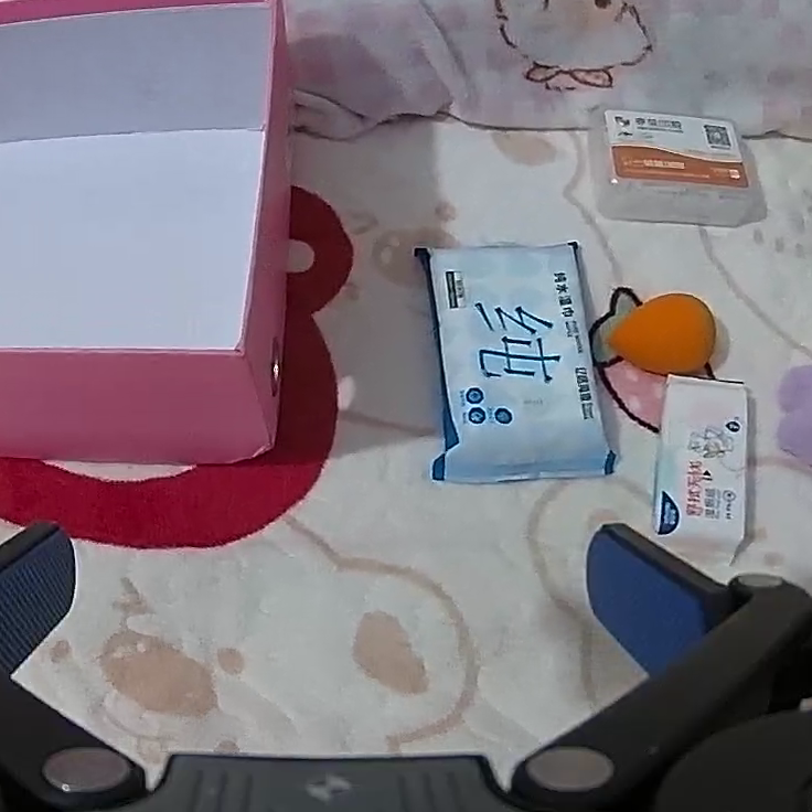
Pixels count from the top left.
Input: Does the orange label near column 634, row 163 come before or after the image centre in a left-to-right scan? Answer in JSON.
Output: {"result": "after"}
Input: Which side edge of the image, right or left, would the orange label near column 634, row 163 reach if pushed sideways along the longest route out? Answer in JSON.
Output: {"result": "left"}
